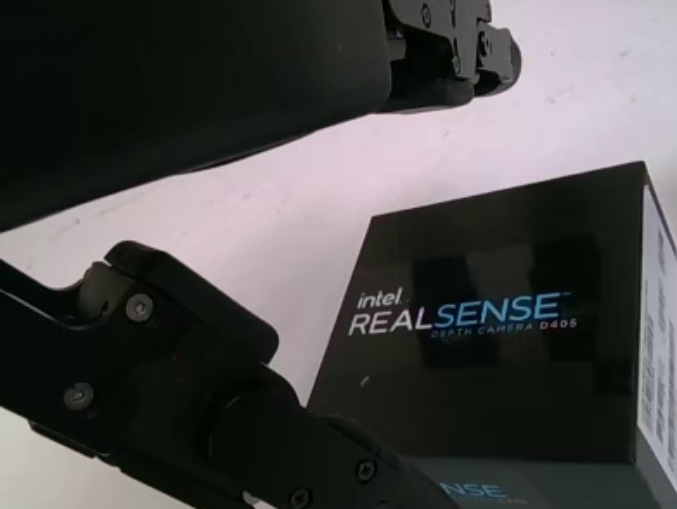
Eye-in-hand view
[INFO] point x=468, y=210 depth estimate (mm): 215
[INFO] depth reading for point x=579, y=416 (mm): 152
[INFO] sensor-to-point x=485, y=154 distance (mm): 286
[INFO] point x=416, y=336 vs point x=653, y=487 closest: point x=653, y=487
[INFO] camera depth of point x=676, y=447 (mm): 175
